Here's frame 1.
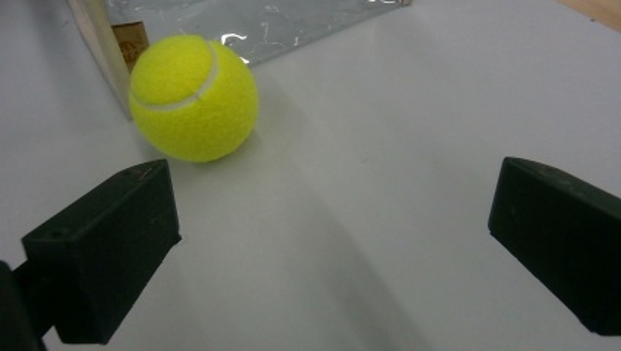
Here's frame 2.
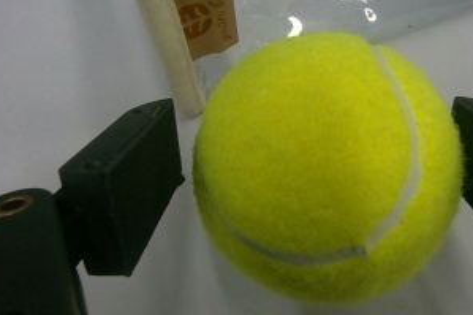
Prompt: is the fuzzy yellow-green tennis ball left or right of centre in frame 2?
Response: right

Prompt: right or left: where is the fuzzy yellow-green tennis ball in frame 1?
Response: left

